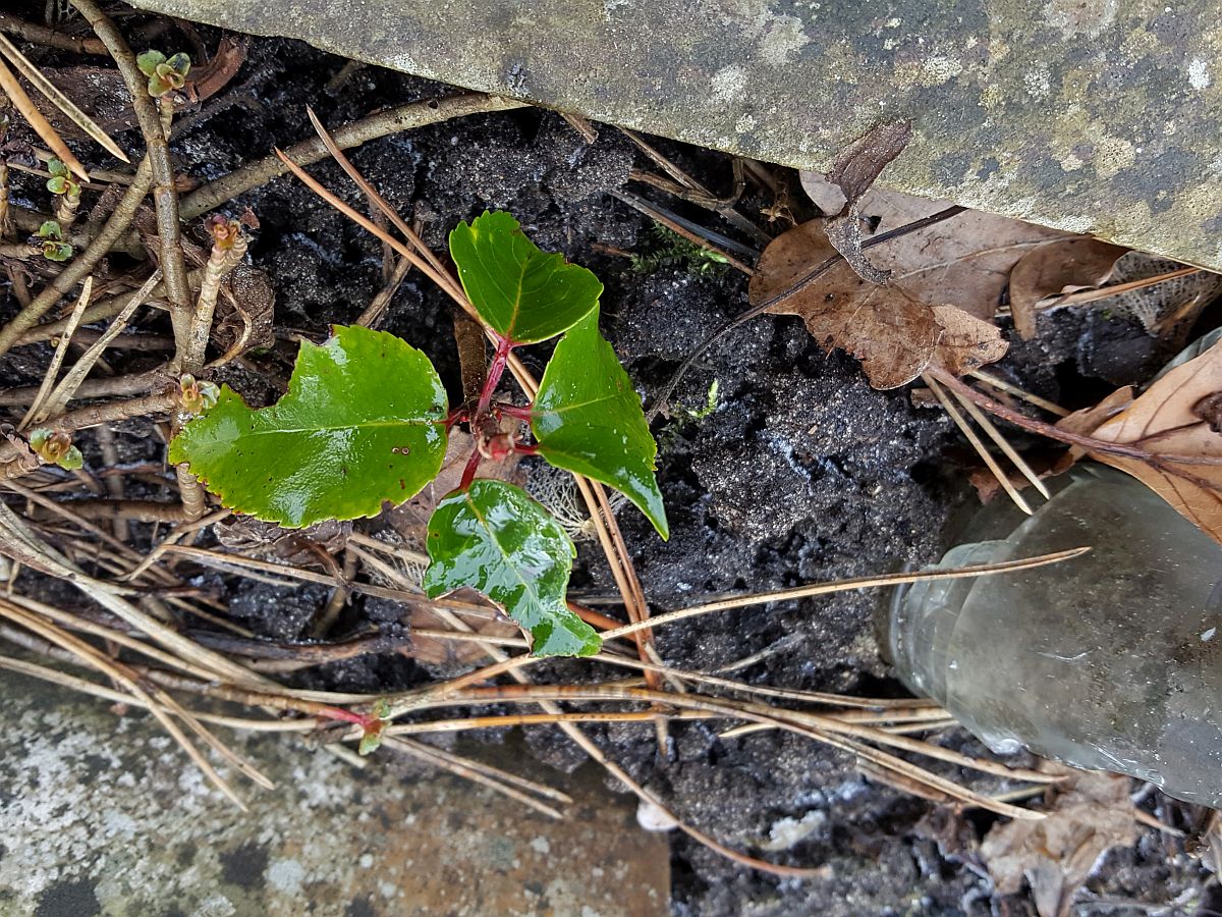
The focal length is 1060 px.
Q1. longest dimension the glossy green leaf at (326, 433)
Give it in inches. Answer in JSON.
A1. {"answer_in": 1.8}

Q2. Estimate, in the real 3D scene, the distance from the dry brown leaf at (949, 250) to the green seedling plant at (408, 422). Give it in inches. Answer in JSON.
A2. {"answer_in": 4.6}

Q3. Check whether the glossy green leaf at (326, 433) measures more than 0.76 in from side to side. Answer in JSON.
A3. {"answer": true}

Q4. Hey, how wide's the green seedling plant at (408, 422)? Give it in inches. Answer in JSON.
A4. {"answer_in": 3.4}

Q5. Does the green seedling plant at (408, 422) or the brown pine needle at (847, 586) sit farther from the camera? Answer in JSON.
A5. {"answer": "brown pine needle"}

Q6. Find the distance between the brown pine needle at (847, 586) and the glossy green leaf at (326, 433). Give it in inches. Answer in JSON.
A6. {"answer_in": 4.9}

